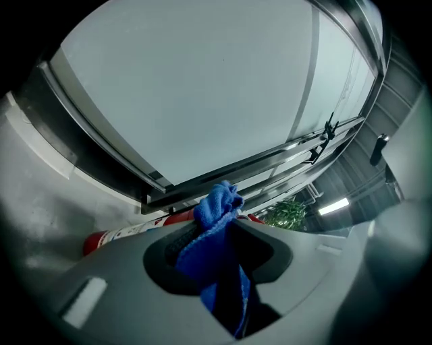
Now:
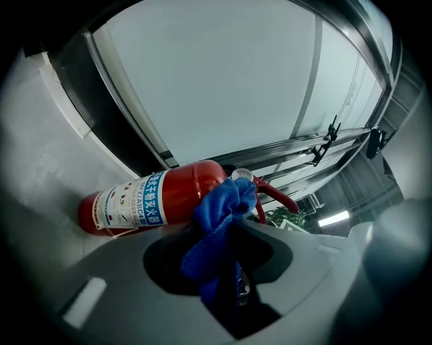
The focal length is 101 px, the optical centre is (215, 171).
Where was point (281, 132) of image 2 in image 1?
[278, 138]
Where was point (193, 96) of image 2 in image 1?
[176, 116]
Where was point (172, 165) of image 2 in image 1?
[165, 185]
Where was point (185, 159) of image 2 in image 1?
[179, 178]
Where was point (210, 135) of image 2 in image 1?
[201, 153]
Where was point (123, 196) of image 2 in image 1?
moved
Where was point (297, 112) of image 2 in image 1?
[294, 115]
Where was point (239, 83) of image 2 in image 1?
[229, 94]
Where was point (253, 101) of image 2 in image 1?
[246, 111]
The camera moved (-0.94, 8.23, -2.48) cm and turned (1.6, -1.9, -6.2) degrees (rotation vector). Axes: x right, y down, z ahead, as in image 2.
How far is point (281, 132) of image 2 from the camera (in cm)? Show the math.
In image 1: (278, 138)
Lens distortion: too large to triangulate
Depth ~ 43.6 cm
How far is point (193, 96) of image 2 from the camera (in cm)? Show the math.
In image 1: (176, 116)
Lens distortion: too large to triangulate
Depth ~ 25.5 cm
